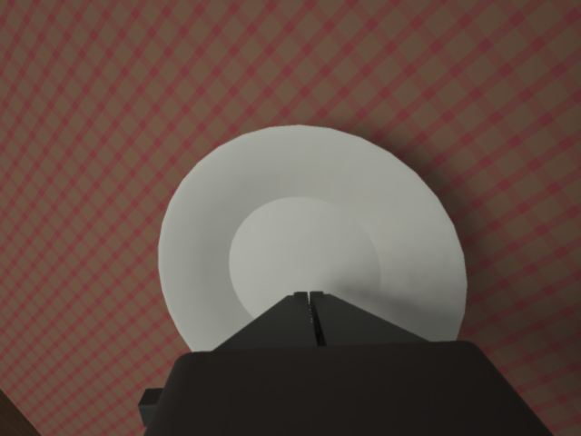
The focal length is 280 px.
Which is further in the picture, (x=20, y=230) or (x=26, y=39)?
(x=20, y=230)

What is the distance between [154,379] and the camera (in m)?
0.190

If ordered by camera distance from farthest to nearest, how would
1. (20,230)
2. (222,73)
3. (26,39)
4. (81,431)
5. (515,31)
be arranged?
(81,431) → (20,230) → (26,39) → (222,73) → (515,31)

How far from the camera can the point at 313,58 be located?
0.123 meters

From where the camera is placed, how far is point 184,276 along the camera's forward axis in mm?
146

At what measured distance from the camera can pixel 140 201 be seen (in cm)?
16.1

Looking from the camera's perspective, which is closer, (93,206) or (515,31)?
(515,31)

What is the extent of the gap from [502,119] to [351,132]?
0.059m

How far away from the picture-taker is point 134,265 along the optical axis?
17.2cm

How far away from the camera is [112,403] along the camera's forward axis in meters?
0.206

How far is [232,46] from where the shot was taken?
0.130 meters

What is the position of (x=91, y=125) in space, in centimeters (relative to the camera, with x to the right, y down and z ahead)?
(-11.2, -5.2, 15.8)

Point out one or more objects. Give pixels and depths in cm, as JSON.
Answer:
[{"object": "plate", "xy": [308, 236], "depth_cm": 13.8}]

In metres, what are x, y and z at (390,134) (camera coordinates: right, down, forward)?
(0.044, -0.036, 0.123)

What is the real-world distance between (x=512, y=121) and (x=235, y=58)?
0.121 meters

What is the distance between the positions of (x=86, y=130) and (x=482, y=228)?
0.687 ft

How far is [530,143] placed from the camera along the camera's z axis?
0.111 meters

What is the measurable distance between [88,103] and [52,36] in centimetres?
3.8
